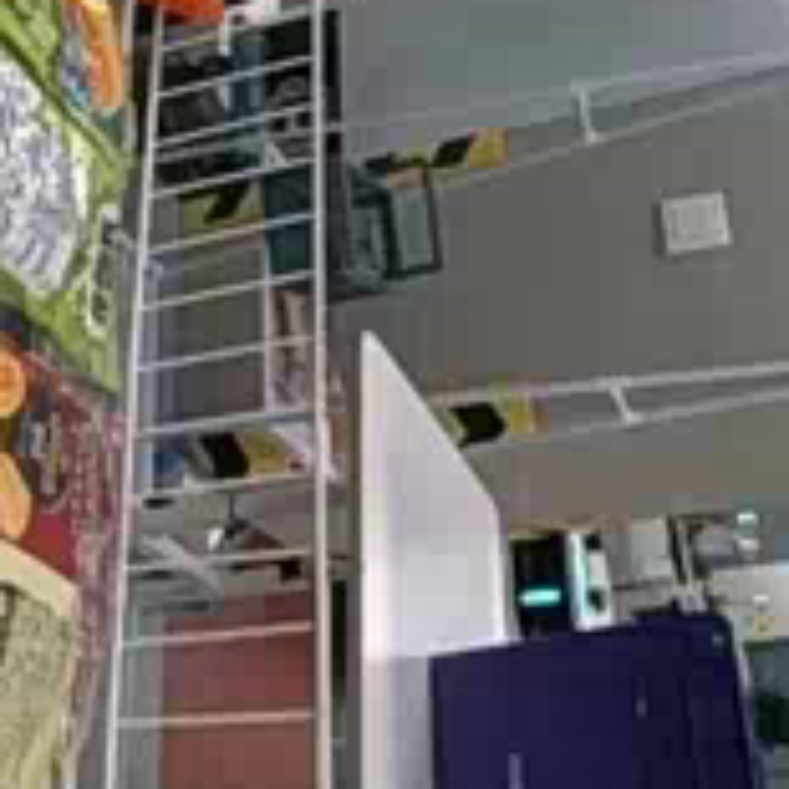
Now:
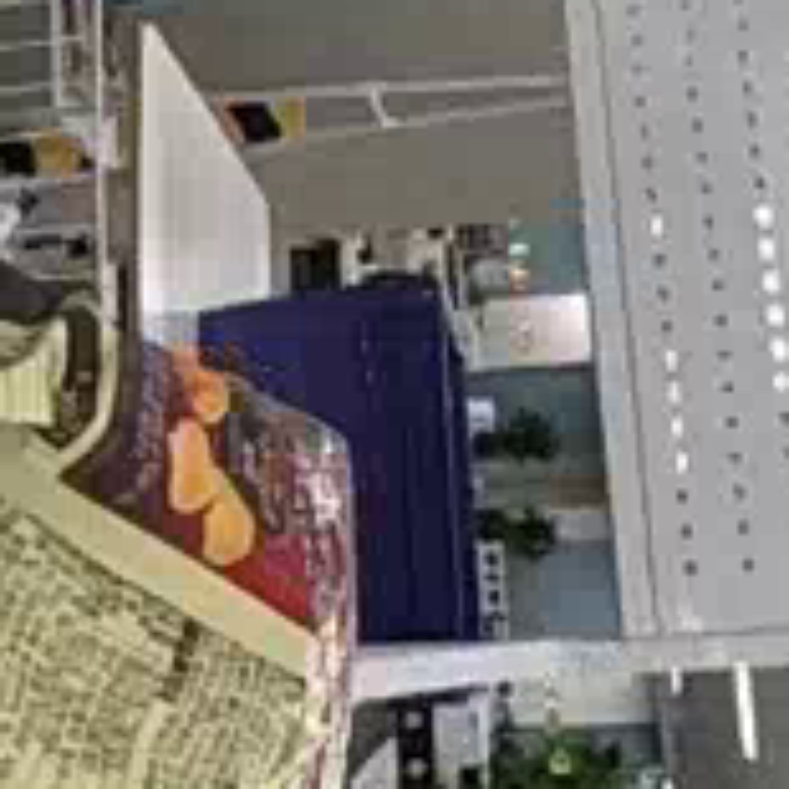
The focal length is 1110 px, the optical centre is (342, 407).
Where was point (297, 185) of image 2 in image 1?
[520, 477]
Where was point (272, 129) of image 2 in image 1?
[497, 427]
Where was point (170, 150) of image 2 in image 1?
[394, 467]
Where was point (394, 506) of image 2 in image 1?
out of view
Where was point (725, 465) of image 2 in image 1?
out of view
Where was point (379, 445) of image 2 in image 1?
out of view
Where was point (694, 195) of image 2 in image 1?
out of view
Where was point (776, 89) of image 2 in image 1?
out of view
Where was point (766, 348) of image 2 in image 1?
out of view
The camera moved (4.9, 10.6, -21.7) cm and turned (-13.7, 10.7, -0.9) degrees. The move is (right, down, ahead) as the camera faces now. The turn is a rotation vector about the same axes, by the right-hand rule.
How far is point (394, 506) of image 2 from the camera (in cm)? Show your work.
Match in image 1: out of view, so can't triangulate
Depth by eye ≈ 133.3 cm
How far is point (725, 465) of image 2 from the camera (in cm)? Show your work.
Match in image 1: out of view, so can't triangulate
Depth by eye ≈ 49.2 cm
